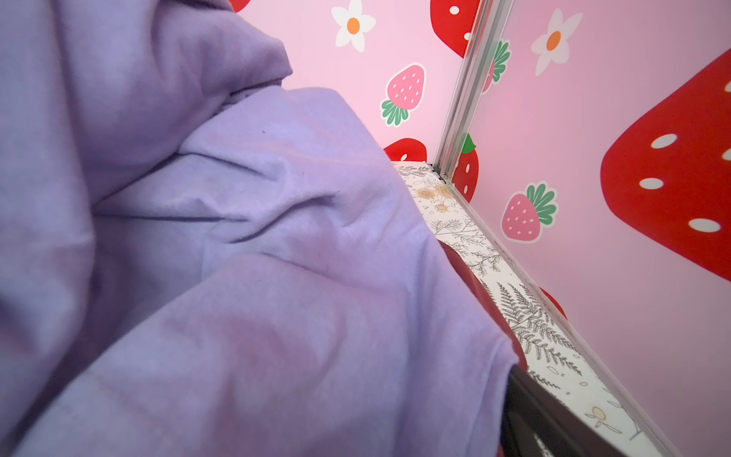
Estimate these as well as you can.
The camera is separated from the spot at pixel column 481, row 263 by 29.6 cm.
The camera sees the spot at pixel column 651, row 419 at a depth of 22.9 cm.
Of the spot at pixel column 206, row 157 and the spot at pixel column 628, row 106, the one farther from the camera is the spot at pixel column 628, row 106.
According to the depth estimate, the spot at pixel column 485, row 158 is 43.0 cm from the camera.
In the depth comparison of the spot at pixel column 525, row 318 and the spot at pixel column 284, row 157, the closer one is the spot at pixel column 284, row 157.
